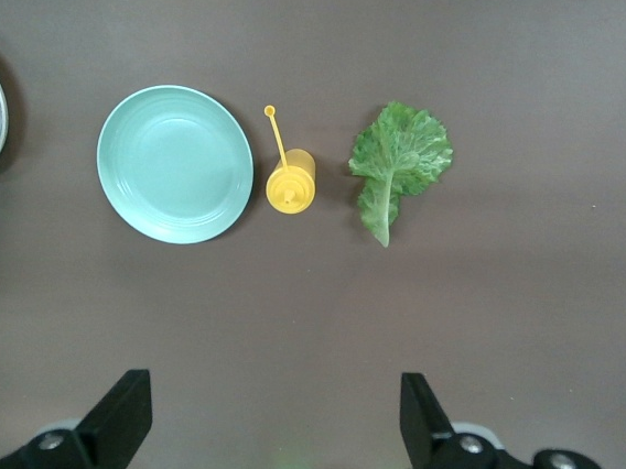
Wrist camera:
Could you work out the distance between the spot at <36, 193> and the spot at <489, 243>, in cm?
I'd say 61.7 cm.
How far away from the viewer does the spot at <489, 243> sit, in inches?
About 22.4 in from the camera.
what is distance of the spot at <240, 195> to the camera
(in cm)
It's 54.2 cm away.
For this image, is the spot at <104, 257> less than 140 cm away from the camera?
Yes
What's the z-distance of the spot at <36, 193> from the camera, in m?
0.572 m, roughly.
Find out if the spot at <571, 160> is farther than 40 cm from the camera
Yes
